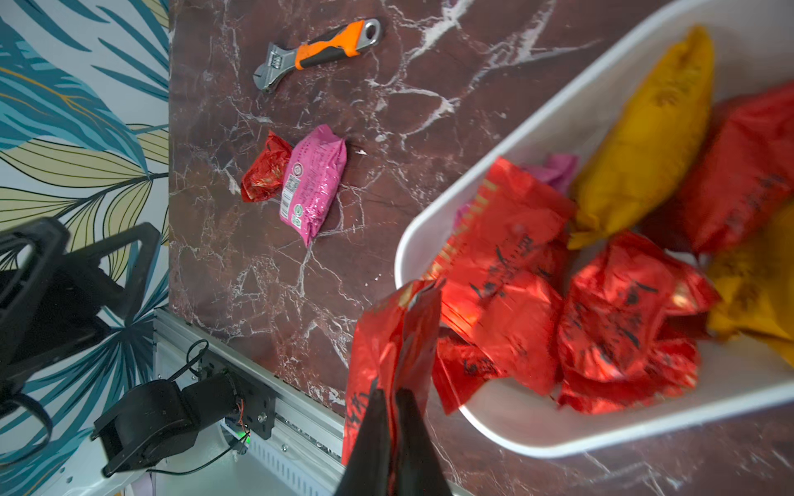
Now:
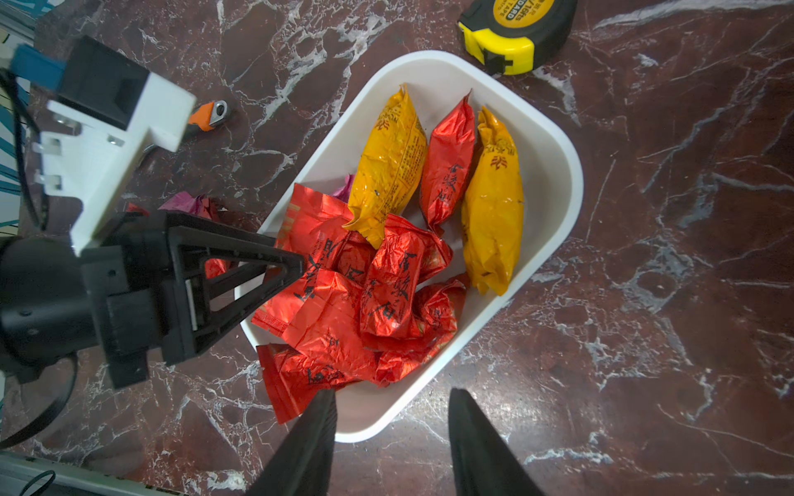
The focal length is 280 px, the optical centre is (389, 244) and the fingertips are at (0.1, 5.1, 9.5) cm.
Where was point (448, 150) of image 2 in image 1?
[758, 148]
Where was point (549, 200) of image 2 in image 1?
out of view
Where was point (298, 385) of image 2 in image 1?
[457, 374]
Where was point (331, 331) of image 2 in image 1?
[523, 342]
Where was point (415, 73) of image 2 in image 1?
[726, 10]
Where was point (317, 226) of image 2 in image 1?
[516, 216]
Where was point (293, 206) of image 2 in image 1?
[489, 184]
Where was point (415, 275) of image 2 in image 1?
[655, 319]
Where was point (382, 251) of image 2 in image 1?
[594, 267]
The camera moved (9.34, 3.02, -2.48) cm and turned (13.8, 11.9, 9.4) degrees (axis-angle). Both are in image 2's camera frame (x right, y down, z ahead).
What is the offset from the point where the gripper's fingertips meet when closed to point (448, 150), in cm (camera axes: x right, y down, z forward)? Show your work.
In image 1: (758, 148)
Lens distortion: small
Corrected for the turn = (758, 148) rotated by (-13.8, -11.9, -9.4) degrees = (607, 190)
Disparity in x = 607 - 448 = 159 px
Pixels from centre = 607 - 389 = 218 px
Depth = (focal length * move right - pixels from centre * move ahead) / disparity = (280 * 9.34 - 218 * (-2.48)) / 159 = (2615.2 - (-540.64)) / 159 = 3155.84 / 159 = 19.8 cm
Right of the camera ~ 4.2 cm
Down from the camera ~ -6.2 cm
Offset = (right, down, depth) - fingertips = (4.2, -6.2, 19.8) - (0.1, 5.1, 9.5) = (4.1, -11.3, 10.3) cm
Between the fingers? no
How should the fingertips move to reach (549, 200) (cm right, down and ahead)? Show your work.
In image 1: out of view, so can't triangulate
Depth ~ 17.7 cm
Right of the camera ~ 10.1 cm
Down from the camera ~ -2.6 cm
Offset = (right, down, depth) - fingertips = (10.1, -2.6, 17.7) - (0.1, 5.1, 9.5) = (10.0, -7.7, 8.2) cm
Between the fingers? no
